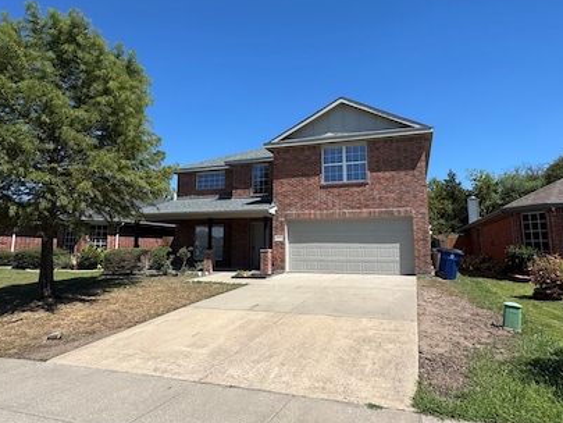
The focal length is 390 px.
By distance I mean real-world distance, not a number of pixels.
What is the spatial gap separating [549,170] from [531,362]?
41.2m

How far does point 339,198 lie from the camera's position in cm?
1699

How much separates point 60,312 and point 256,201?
10.4 metres

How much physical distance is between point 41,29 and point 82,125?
335 centimetres

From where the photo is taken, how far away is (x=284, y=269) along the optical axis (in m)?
17.5

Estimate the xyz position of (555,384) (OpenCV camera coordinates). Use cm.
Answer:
(352, 222, 504)

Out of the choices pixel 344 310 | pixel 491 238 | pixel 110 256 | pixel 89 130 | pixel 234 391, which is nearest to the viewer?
pixel 234 391

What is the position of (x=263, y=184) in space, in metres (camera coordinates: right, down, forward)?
(-0.92, -1.43, 20.56)

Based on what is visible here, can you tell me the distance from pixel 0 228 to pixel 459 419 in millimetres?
11708

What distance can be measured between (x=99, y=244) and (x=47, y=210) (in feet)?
49.3

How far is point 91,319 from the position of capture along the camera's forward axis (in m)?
9.70

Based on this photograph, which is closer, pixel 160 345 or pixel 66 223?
pixel 160 345

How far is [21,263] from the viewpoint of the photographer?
23018 millimetres

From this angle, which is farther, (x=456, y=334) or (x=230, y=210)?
(x=230, y=210)

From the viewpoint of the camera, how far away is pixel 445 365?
5846 millimetres

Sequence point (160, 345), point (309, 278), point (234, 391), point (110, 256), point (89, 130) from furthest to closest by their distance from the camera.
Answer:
point (110, 256) → point (309, 278) → point (89, 130) → point (160, 345) → point (234, 391)

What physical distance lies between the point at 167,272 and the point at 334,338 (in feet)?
37.8

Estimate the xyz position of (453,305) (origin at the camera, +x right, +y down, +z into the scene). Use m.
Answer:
(4.40, 2.38, 10.01)

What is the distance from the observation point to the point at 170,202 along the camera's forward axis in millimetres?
21671

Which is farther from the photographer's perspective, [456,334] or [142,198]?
[142,198]

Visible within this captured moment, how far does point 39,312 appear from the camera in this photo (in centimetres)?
1051

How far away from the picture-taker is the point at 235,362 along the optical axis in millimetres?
6324

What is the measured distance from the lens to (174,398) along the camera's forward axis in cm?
502
